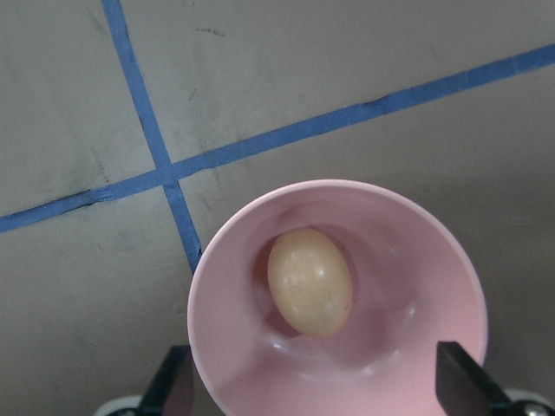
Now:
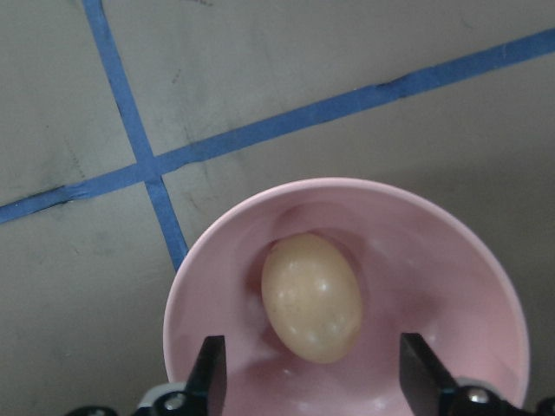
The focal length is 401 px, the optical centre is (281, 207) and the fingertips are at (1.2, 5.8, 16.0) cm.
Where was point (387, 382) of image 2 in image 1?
[375, 353]
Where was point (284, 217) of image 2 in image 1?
[287, 215]
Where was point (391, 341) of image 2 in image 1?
[378, 319]
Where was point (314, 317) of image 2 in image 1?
[313, 297]
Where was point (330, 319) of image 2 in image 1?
[327, 299]
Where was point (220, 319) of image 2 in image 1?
[232, 304]
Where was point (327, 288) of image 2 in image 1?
[324, 273]
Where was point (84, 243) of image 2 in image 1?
[107, 241]
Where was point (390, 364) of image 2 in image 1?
[378, 338]
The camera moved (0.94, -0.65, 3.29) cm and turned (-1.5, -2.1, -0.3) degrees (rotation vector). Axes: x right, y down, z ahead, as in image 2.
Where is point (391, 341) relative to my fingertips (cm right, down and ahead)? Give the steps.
Same point in image 1: (378, 319)
Lens distortion: small
Without the rotation = (378, 319) rotated by (1.5, 2.1, 0.3) degrees = (392, 309)
Parallax in y = 309 - 341 = -32 px
Pixels from centre = 309 - 207 = 102 px
Depth = (focal length * move down - pixels from centre * move ahead) / parallax = (401 * (-0.65) - 102 * 3.29) / (-32) = (-260.65 - 335.58) / (-32) = -596.23 / (-32) = 18.6 cm
Right of the camera = (x - centre x) * depth / focal length = (391 - 281) * 18.6 / 401 = 5.1 cm
Down from the camera = (y - centre y) * depth / focal length = (341 - 207) * 18.6 / 401 = 6.2 cm
From the fingertips = (right, down, depth) - fingertips = (5.1, 6.2, 18.6) - (1.2, 5.8, 16.0) = (3.9, 0.4, 2.6) cm
Between the fingers? no
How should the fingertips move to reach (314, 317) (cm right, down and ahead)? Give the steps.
Same point in image 1: (313, 297)
Lens distortion: small
Without the rotation = (313, 297) rotated by (1.5, 2.1, 0.3) degrees = (327, 287)
Parallax in y = 287 - 317 = -30 px
Pixels from centre = 287 - 207 = 80 px
Depth = (focal length * move down - pixels from centre * move ahead) / parallax = (401 * (-0.65) - 80 * 3.29) / (-30) = (-260.65 - 263.2) / (-30) = -523.85 / (-30) = 17.5 cm
Right of the camera = (x - centre x) * depth / focal length = (314 - 281) * 17.5 / 401 = 1.4 cm
Down from the camera = (y - centre y) * depth / focal length = (317 - 207) * 17.5 / 401 = 4.8 cm
From the fingertips = (right, down, depth) - fingertips = (1.4, 4.8, 17.5) - (1.2, 5.8, 16.0) = (0.2, -1.0, 1.5) cm
Between the fingers? no
